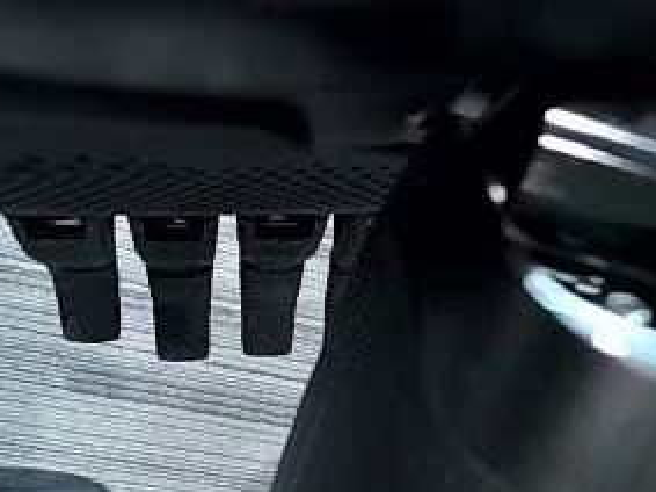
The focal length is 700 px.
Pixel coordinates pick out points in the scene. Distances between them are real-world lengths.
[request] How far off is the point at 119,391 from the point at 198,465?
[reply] 94 mm
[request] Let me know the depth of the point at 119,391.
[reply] 583 mm
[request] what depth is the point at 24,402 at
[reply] 559 mm
